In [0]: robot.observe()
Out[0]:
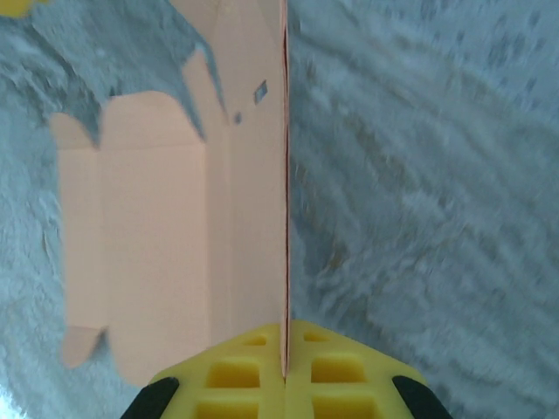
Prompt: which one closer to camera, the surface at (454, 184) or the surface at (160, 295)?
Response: the surface at (160, 295)

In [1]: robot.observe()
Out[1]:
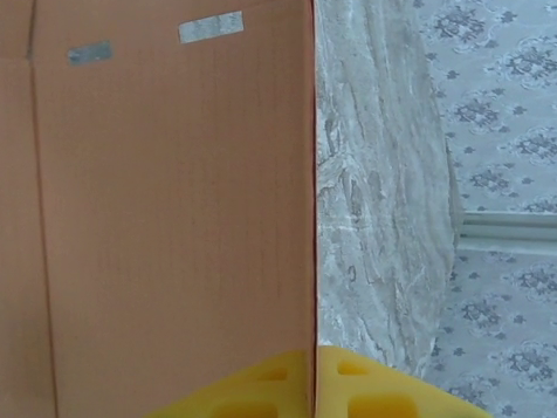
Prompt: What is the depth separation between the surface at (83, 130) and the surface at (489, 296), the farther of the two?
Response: 44.9 centimeters

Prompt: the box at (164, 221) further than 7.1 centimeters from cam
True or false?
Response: true

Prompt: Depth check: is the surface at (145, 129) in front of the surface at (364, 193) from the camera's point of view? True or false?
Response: true

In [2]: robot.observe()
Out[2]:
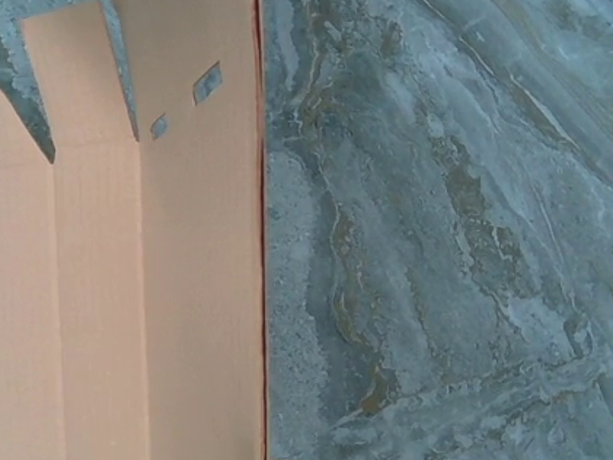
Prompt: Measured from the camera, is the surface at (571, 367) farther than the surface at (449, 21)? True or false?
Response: false

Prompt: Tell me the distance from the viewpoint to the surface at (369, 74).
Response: 39.6 centimeters

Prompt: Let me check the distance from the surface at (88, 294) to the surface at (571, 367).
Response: 30.9 centimeters

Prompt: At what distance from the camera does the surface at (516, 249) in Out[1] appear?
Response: 62.6 centimeters

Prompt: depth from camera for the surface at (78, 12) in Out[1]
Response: 15.1 centimeters

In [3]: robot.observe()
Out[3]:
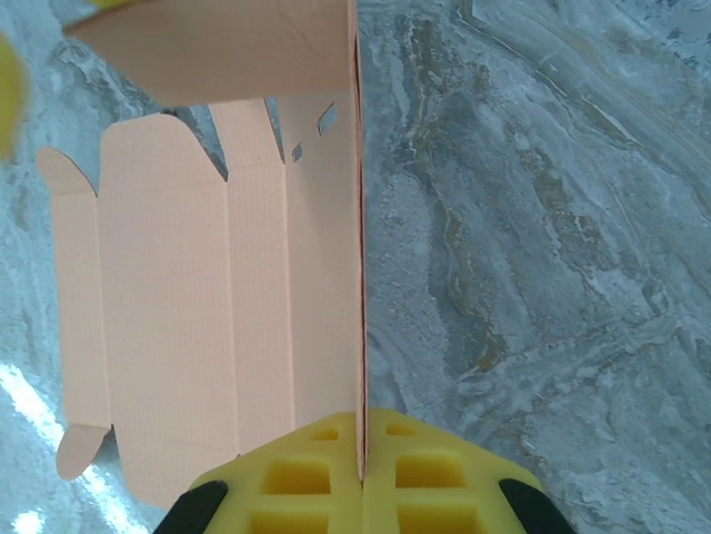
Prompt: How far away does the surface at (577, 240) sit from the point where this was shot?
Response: 35.2 centimeters

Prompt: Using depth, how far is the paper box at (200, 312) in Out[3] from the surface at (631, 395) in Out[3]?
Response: 31.2 centimeters

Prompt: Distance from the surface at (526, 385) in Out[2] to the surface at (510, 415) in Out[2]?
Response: 2.3 centimeters

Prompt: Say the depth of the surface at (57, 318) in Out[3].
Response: 29.7 centimeters

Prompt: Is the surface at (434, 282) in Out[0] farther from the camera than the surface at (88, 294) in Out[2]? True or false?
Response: true

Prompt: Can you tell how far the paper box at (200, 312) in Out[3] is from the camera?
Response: 22.8 centimeters

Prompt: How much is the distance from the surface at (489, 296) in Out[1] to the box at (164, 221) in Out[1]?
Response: 56.6 centimeters

